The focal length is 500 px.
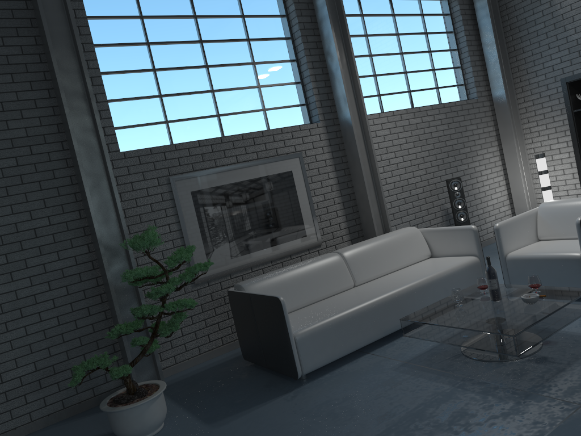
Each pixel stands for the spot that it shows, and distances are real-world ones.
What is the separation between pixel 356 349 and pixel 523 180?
438 cm

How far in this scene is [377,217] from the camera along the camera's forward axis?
18.3ft

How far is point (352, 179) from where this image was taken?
5.57m

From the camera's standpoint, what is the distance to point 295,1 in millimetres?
5453

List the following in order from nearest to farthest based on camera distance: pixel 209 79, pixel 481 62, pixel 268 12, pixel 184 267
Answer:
pixel 184 267, pixel 209 79, pixel 268 12, pixel 481 62

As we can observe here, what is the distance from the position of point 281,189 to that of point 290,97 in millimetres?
1117

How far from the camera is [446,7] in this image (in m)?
7.07

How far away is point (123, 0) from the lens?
4654mm

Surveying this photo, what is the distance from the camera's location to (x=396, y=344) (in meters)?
3.95

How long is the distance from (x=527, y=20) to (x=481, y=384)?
5.58 meters

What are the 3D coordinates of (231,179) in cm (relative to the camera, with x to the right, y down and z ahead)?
(-57, -38, 489)

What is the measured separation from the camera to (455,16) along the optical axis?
702cm

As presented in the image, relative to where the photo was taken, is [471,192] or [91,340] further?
[471,192]

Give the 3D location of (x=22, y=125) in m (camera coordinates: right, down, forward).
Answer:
(-2.11, -0.73, 3.96)

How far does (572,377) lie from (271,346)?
1962mm

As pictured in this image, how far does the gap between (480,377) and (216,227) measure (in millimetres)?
2665

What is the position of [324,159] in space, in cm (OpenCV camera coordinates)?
(38, -64, 552)

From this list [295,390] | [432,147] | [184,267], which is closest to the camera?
[295,390]

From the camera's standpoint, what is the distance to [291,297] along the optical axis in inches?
166

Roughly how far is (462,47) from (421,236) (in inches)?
132

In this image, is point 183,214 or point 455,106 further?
point 455,106

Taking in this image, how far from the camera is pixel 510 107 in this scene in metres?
7.05

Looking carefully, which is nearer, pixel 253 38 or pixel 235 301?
pixel 235 301
